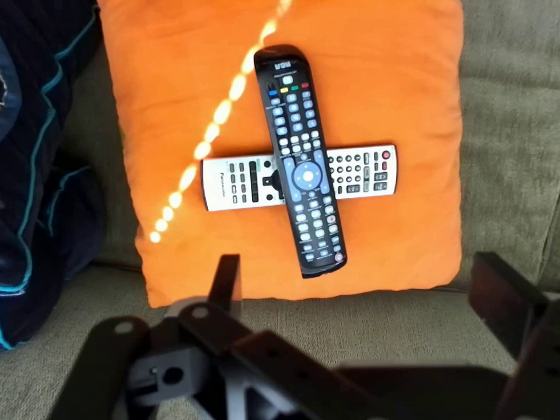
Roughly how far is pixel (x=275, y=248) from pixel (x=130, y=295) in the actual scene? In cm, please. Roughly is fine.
Around 26 centimeters.
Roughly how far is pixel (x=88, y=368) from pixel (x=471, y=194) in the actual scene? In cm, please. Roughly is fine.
Around 63 centimeters.
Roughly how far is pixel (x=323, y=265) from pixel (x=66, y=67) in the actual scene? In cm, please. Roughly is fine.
Around 36 centimeters.
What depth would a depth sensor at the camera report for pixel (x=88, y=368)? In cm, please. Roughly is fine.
About 9 centimeters from the camera.
